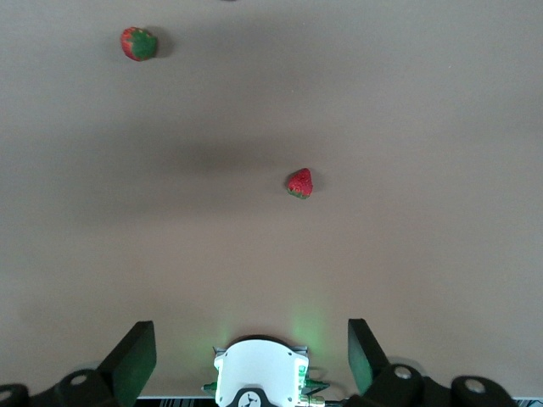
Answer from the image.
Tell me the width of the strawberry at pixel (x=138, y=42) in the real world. 1.3 in
